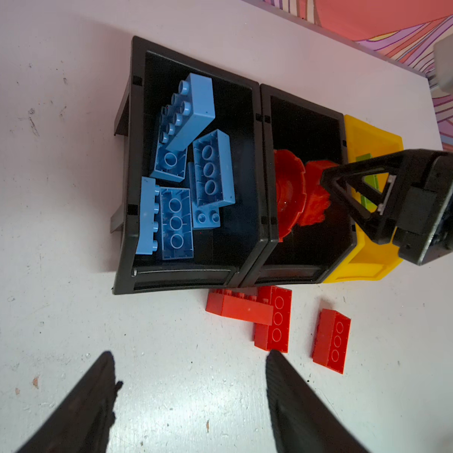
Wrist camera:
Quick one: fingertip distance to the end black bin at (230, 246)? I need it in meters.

0.163 meters

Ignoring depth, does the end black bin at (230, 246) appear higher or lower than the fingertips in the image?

higher

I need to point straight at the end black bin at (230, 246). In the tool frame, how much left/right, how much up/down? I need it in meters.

right by 0.041 meters; down by 0.045 meters

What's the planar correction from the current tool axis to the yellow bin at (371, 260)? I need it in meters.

right by 0.254 meters; down by 0.115 meters

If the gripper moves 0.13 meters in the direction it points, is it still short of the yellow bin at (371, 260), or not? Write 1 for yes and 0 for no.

1

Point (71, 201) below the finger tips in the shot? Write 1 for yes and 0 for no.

0

